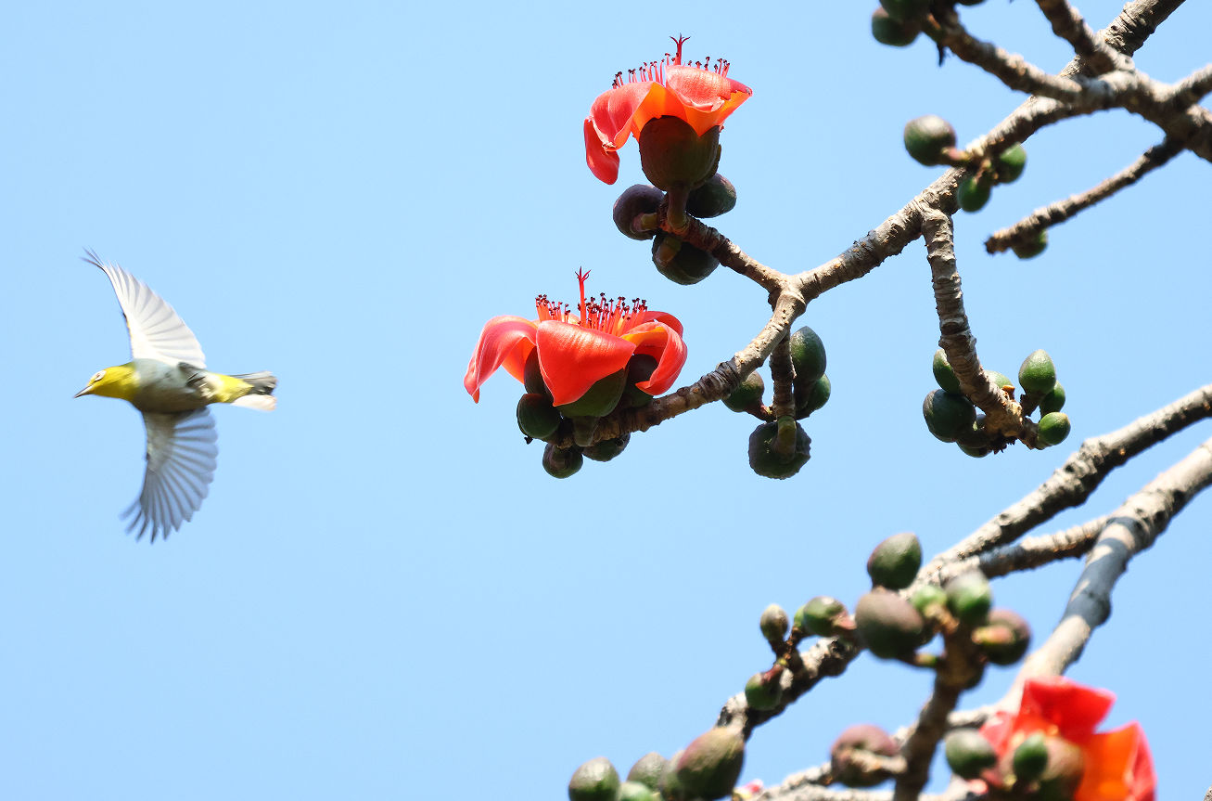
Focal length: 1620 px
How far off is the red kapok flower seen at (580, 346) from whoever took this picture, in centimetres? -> 70.8 cm.
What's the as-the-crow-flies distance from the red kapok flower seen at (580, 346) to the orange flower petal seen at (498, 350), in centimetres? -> 4.3 cm.
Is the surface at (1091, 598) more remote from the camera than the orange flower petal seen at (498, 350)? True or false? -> False.
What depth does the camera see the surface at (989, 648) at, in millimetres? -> 496 mm.
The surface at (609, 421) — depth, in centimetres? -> 74.2 cm.
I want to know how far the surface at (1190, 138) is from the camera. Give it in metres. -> 0.594 m.
